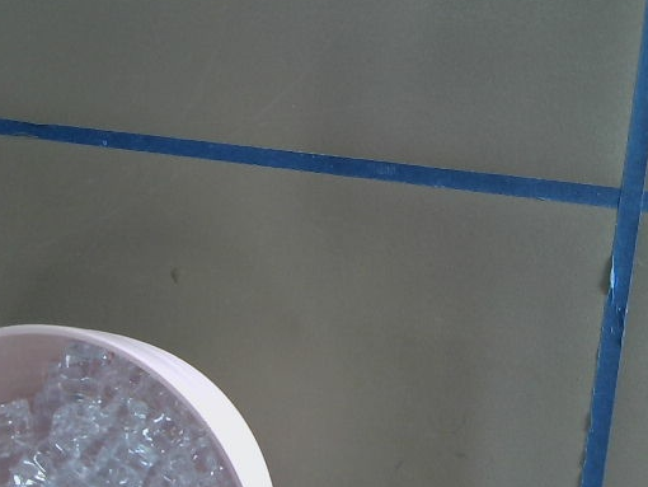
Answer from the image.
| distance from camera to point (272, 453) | 32.5 centimetres |
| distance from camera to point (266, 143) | 32.7 centimetres |
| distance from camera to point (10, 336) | 25.1 centimetres |
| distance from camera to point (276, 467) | 32.4 centimetres |
